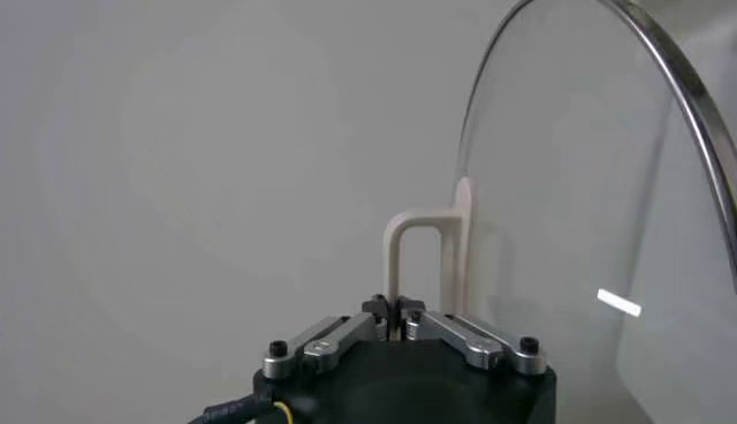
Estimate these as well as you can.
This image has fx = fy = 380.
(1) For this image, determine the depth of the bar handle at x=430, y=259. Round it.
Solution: The camera is 0.59 m from the bar handle at x=430, y=259.
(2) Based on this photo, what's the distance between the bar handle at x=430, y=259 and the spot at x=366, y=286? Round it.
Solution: About 0.11 m.
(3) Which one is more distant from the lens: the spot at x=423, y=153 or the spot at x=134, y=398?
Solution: The spot at x=134, y=398 is more distant.
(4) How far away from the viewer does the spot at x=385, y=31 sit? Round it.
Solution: The spot at x=385, y=31 sits about 0.52 m away.
